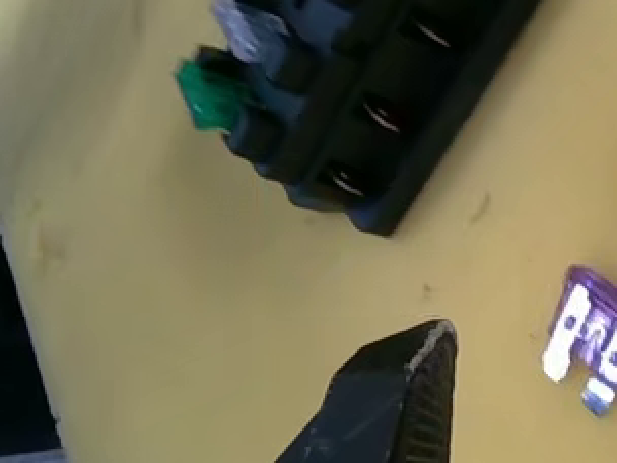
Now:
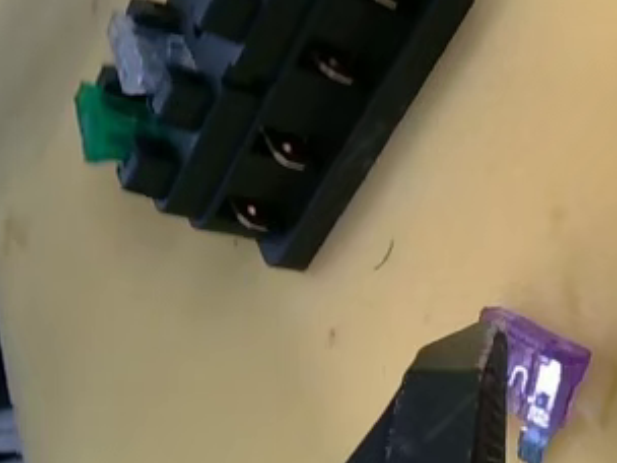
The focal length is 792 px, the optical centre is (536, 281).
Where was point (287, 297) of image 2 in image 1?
[375, 263]
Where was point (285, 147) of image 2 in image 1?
[381, 111]
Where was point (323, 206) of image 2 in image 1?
[415, 169]
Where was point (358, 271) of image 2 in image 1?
[453, 227]
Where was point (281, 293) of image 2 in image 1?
[368, 260]
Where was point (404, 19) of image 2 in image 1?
out of view
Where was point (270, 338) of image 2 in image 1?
[359, 304]
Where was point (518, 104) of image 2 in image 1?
out of view
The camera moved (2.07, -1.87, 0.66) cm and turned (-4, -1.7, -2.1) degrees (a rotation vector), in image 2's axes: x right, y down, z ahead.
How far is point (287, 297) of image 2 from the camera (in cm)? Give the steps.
Same point in image 1: (375, 263)
Lens distortion: small
Without the rotation = (375, 263) rotated by (4, 1.7, 2.1) degrees = (400, 202)
Shift in x = 400 - 287 = 113 px
Pixels from centre = 400 - 536 = -136 px
Depth = (focal length · move right - pixels from centre · move ahead) / shift = (792 · 2.07 - (-136) · 0.66) / 113 = (1639.44 - (-89.76)) / 113 = 1729.2 / 113 = 15.3 cm
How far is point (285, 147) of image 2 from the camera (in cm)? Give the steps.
Same point in image 1: (381, 111)
Lens distortion: small
Without the rotation = (381, 111) rotated by (4, 1.7, 2.1) degrees = (410, 48)
Shift in x = 410 - 285 = 125 px
Pixels from centre = 410 - 536 = -126 px
Depth = (focal length · move right - pixels from centre · move ahead) / shift = (792 · 2.07 - (-126) · 0.66) / 125 = (1639.44 - (-83.16)) / 125 = 1722.6 / 125 = 13.8 cm
